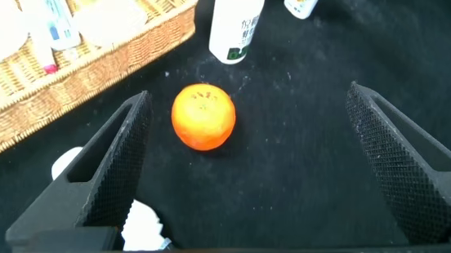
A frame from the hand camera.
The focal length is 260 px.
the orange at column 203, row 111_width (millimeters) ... 69
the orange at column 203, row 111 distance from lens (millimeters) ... 273
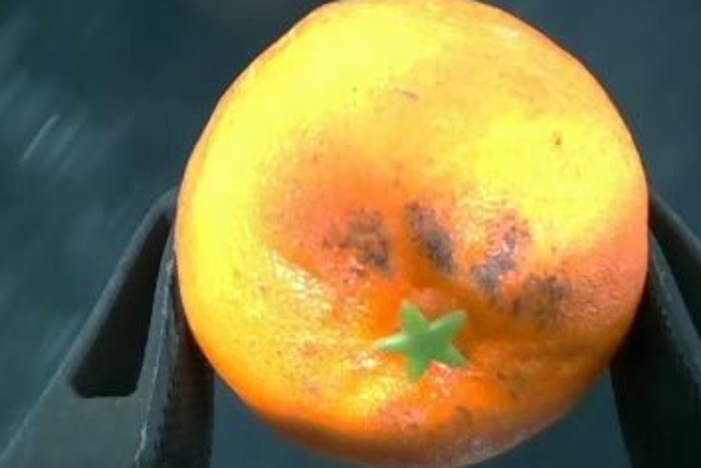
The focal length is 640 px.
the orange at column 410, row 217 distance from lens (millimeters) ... 75
